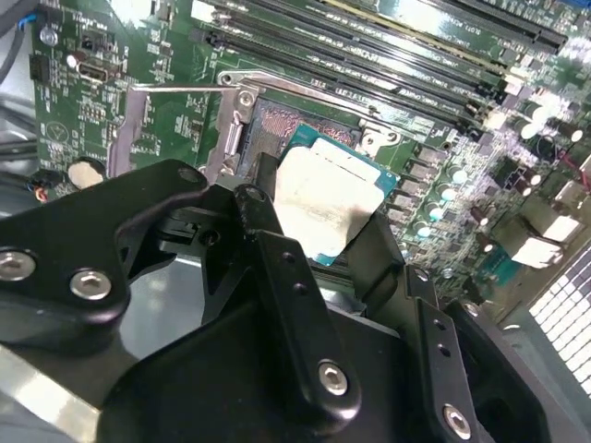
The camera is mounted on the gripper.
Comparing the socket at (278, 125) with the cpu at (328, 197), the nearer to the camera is the cpu.
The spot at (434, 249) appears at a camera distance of 24.8 cm.
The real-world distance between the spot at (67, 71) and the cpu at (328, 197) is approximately 15.3 cm.
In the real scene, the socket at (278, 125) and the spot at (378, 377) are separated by 14.9 cm, point to point.
